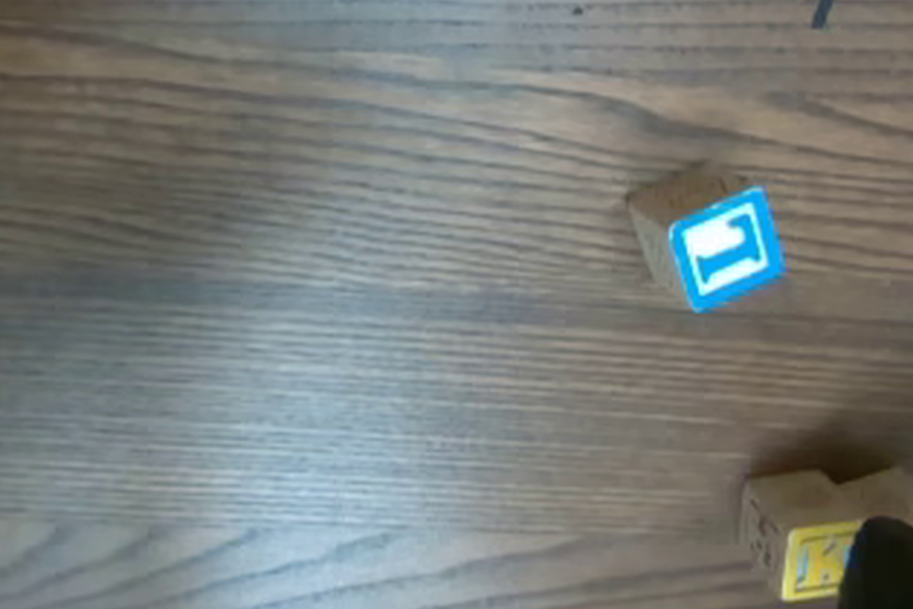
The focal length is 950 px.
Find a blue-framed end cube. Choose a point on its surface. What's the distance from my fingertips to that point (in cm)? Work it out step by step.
Where the fingertips would meet: pixel (327, 568), depth ≈ 9.5 cm
Blue-framed end cube: pixel (723, 242), depth ≈ 27.5 cm
Forward = object depth − fingertip depth = 27.5 − 9.5 = 18.0 cm
Right of the fingertips ≈ 11.4 cm
Down from the fingertips ≈ -3.2 cm
Total distance = √(forward² + right² + down²) = √(18.0² + 11.4² + (-3.2)²) = 21.5 cm
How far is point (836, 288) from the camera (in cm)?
31.9
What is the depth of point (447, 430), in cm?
32.0
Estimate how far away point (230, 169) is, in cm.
28.2
